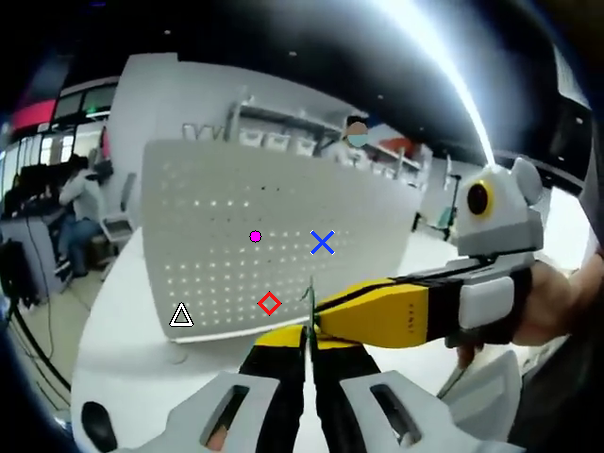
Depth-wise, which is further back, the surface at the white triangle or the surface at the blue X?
the surface at the blue X
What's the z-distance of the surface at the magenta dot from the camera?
13 in
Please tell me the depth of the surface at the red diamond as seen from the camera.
15 in
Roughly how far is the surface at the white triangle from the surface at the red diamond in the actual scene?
7 in
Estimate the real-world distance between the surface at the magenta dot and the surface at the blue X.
6 in
